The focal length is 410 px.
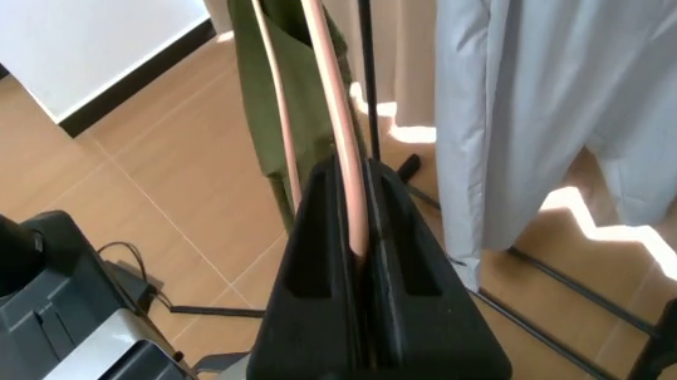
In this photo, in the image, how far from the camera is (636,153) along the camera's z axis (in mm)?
747

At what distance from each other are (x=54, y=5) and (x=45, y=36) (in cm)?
13.4

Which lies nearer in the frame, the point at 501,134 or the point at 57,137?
the point at 501,134

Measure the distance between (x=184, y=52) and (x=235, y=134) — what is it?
0.74m

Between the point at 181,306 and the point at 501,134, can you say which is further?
the point at 181,306

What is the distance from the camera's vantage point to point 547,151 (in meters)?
0.64

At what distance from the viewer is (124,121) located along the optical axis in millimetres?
1802

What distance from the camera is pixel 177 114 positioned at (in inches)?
69.76

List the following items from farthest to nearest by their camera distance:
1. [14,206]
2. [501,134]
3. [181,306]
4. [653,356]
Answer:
[14,206] > [181,306] > [653,356] > [501,134]

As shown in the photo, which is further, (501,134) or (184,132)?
(184,132)

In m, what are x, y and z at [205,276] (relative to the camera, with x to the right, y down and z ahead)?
(-0.432, 0.280, 1.302)

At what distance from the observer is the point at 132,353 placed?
41.4cm

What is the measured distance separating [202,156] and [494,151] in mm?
1254

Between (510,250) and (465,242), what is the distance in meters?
0.45

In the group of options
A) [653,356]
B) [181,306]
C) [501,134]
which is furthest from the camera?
[181,306]

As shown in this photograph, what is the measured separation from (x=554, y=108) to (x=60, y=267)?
0.67 m

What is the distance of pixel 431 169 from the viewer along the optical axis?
4.395 feet

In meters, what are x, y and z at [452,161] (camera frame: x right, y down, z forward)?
(0.164, -0.042, 0.595)

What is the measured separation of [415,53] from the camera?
1123 millimetres

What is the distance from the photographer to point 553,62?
49.5 centimetres

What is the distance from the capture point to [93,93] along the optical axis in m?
1.86

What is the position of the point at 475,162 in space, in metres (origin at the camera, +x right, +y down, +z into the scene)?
(0.195, -0.040, 0.592)

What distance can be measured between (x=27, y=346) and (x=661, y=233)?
51.49 inches
